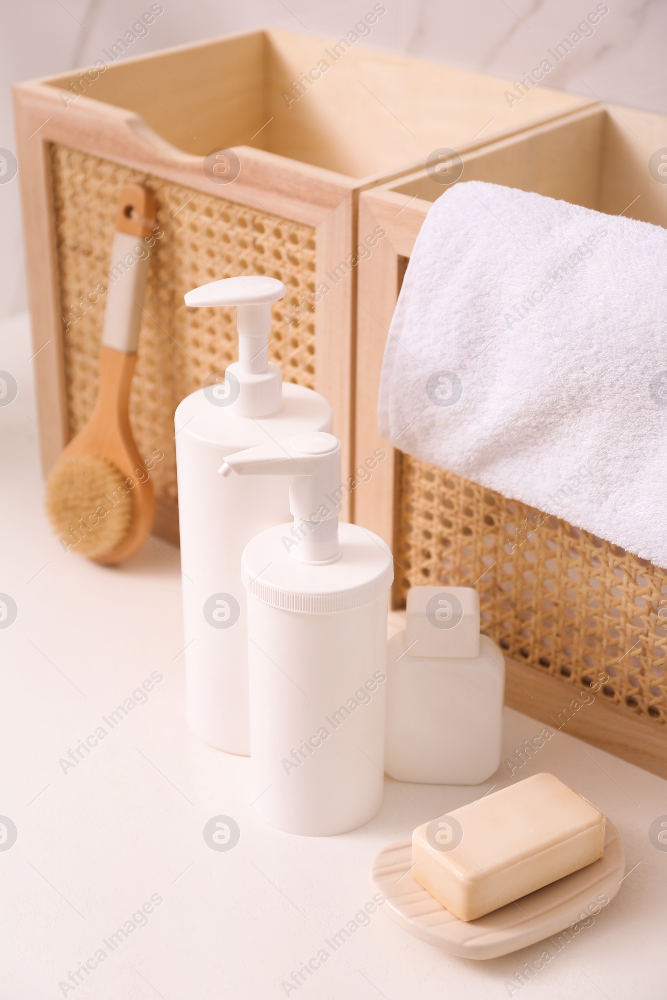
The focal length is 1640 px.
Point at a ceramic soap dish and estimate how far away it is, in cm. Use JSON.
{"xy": [504, 919], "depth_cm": 65.2}
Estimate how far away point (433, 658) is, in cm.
71.6
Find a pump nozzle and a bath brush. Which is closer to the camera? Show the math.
Pump nozzle: pixel (249, 338), depth ≈ 70.7 cm
Bath brush: pixel (106, 442), depth ≈ 86.9 cm
Compare the depths: 70.7 < 86.9
Closer: pump nozzle
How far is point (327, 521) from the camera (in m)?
0.674
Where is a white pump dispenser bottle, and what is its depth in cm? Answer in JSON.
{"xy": [230, 504], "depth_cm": 70.9}
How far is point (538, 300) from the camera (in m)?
0.691
